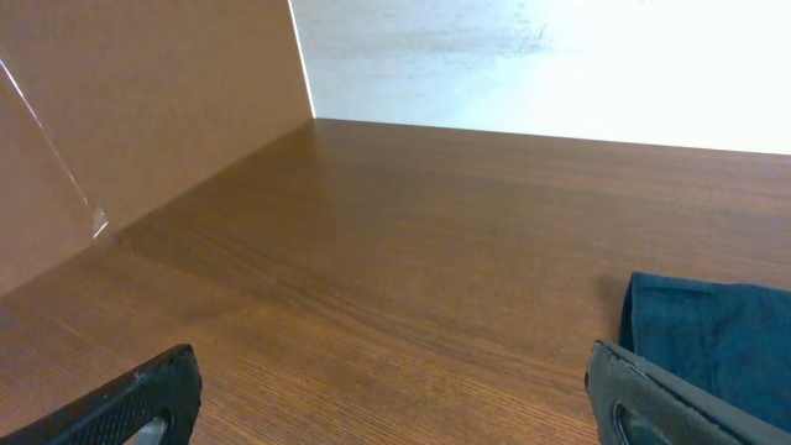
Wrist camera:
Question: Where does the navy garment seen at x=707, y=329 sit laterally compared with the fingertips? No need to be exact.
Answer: My estimate is 21 cm right.

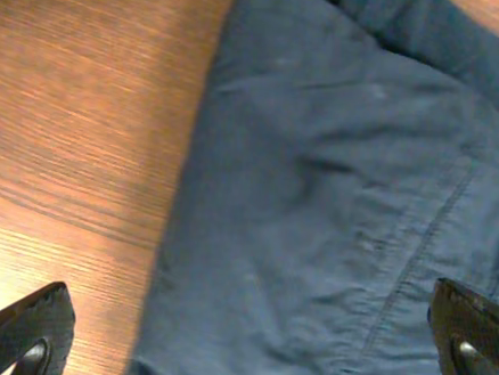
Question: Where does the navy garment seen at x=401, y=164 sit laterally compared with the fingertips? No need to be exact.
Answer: My estimate is 9 cm right.

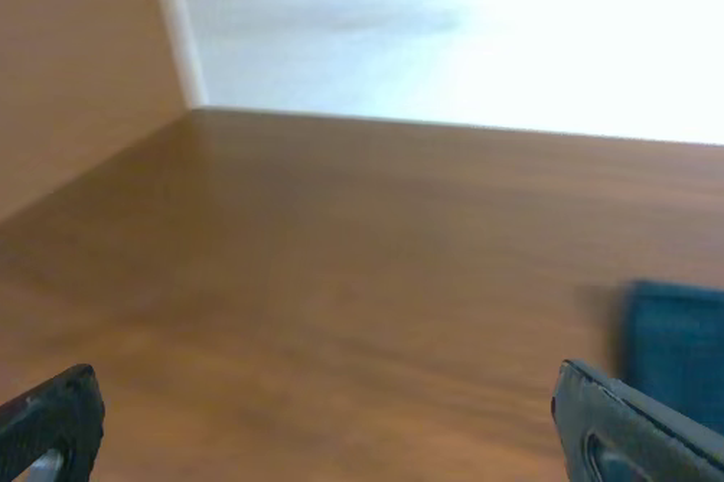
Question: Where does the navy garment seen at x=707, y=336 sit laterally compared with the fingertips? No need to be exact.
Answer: My estimate is 23 cm right.

